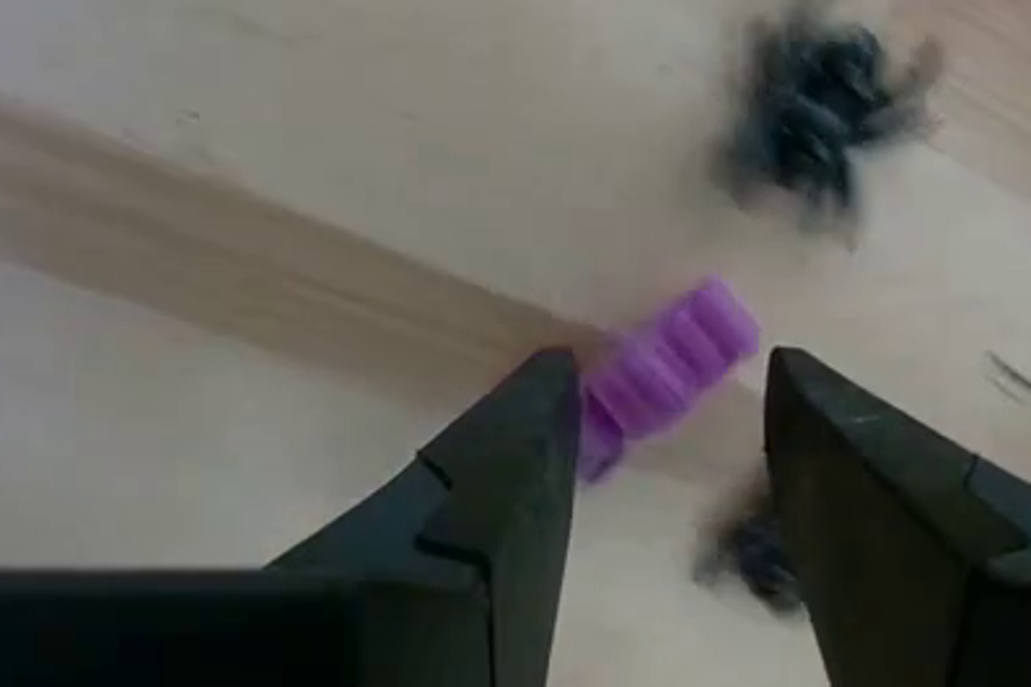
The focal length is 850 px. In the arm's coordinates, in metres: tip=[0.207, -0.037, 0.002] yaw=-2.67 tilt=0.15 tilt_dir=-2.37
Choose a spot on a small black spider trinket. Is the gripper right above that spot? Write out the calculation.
Small black spider trinket: at (825, 102)
Spot straight below the gripper: (673, 375)
Error right in the image ≈ 0.021 m
Error up in the image ≈ 0.035 m
Image right, in the arm's axes = (cos(yaw), sin(yaw)) = (cos(-2.67), sin(-2.67)) = (-0.891, -0.454)
Image up, in the arm's axes = (-sin(yaw), cos(yaw)) = (0.454, -0.891)
Move = error right × image right + error up × image up = 0.021 × (-0.891, -0.454) + 0.035 × (0.454, -0.891) = (-0.003, -0.041) m
Goal = tip + move = (0.207, -0.037) + (-0.003, -0.041) = (0.204, -0.078) m
Distance to move = √((-0.003)² + (-0.041)²) = 0.041 m
Lined up (within 0.02 m)? 0.041 ≥ 0.02, so no
